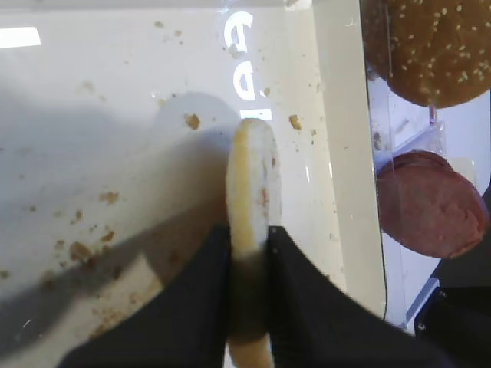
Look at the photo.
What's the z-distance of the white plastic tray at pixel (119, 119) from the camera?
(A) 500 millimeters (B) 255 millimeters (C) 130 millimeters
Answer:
(C)
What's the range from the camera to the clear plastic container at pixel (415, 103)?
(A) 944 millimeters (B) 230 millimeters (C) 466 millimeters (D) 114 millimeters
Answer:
(B)
